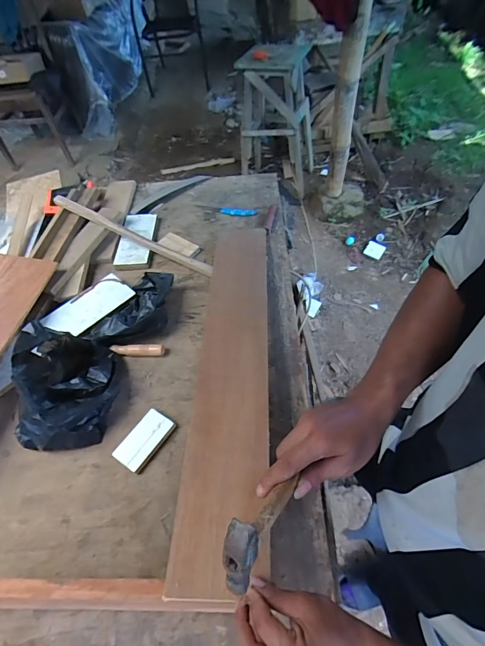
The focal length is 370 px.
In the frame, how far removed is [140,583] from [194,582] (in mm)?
69

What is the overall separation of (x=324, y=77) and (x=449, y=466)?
105.01 inches

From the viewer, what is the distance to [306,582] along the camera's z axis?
515 mm

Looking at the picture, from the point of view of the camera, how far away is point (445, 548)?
0.355m

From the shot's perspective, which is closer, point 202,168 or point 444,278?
point 444,278

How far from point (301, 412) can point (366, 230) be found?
1611mm

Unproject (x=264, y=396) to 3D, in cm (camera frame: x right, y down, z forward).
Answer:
(3.6, 12.0, 60.4)

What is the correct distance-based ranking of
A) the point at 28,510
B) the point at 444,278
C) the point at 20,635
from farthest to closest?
the point at 28,510, the point at 20,635, the point at 444,278

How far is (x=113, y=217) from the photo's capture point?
95.1 cm

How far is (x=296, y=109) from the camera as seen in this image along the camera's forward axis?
200.3cm

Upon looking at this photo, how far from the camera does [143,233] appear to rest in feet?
3.182

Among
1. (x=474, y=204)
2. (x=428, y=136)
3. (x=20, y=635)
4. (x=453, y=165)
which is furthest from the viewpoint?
(x=428, y=136)

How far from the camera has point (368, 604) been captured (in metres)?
1.158

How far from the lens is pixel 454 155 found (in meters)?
2.255

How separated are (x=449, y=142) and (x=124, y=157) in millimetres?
2187

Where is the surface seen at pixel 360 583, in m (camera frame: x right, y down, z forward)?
(0.375, 0.827, 1.171)

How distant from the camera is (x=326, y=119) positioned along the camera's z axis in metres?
2.278

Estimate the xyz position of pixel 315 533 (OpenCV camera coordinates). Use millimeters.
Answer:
(109, 313, 547)

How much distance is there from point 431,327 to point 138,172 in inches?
99.07

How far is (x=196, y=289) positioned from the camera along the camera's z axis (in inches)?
33.88

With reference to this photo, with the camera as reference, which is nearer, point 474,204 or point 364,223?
point 474,204

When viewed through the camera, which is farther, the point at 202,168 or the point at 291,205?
the point at 202,168

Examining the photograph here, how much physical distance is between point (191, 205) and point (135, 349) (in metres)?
0.508
